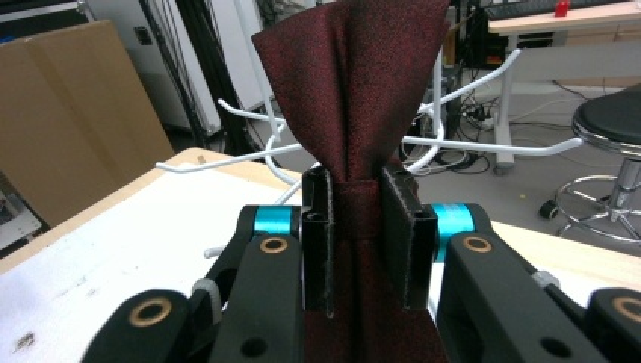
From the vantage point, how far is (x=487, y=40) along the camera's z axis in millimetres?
2328

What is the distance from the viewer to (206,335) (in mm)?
60

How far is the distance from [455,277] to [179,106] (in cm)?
246.6

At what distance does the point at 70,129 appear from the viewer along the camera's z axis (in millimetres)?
1646

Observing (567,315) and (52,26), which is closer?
(567,315)

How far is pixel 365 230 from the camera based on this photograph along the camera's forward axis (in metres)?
0.097

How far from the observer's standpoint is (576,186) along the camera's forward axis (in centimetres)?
124.8

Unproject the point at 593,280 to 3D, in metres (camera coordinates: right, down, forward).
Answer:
(0.259, 0.094, 0.309)

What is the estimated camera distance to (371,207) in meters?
0.096

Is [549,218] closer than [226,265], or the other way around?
[226,265]

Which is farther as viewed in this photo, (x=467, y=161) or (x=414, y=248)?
(x=467, y=161)

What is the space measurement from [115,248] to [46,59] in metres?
1.563

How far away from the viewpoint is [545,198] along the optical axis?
128.2cm

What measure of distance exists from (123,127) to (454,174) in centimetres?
178.0

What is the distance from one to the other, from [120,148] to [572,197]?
7.173 feet

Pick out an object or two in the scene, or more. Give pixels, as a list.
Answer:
- dark red bow tie (356, 97)

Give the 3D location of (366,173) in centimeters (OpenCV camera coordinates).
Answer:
(1.4, -0.2, 10.0)

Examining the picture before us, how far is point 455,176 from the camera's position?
1.512 metres
